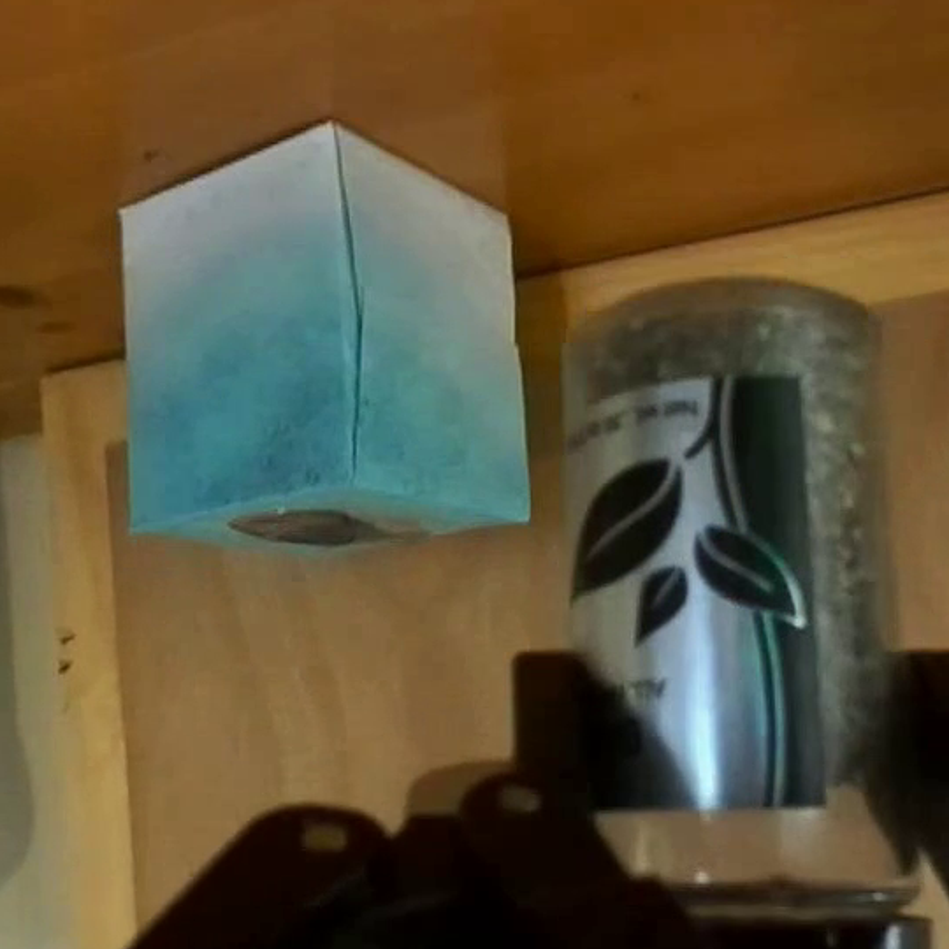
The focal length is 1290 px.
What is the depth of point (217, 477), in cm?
44.9
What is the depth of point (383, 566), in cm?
60.5
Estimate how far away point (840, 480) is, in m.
0.155
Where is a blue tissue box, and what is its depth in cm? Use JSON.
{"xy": [325, 359], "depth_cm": 43.3}
